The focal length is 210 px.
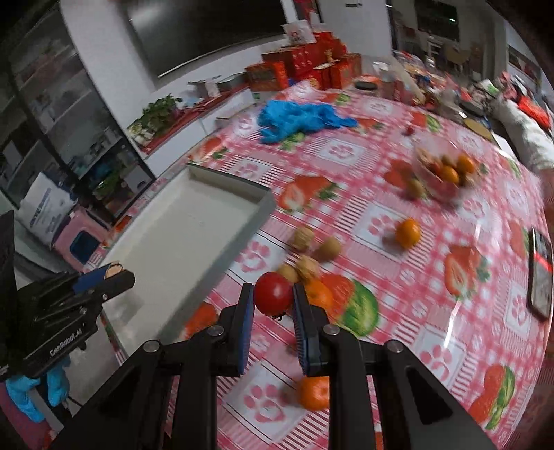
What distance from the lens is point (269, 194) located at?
0.27 meters

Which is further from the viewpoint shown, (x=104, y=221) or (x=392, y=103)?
(x=104, y=221)

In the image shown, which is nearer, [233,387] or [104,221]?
[233,387]

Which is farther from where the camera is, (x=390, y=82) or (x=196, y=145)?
(x=196, y=145)

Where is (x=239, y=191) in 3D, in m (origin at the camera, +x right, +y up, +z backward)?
(-0.050, 0.071, -0.325)

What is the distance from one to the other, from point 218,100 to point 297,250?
170.9cm

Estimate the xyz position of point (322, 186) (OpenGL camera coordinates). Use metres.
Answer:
(0.075, 0.074, -0.304)

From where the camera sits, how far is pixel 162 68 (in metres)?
1.10

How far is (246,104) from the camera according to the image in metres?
1.63

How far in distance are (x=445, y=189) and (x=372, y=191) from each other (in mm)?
111

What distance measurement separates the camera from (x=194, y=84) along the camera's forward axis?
4.641ft

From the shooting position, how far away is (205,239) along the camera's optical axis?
29.5cm

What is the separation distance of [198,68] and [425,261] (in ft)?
6.97

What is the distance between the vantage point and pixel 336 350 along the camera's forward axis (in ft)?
0.21

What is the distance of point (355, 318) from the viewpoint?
19.4 centimetres

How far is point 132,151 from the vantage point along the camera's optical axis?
1.18 meters

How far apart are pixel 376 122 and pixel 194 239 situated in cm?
44.0
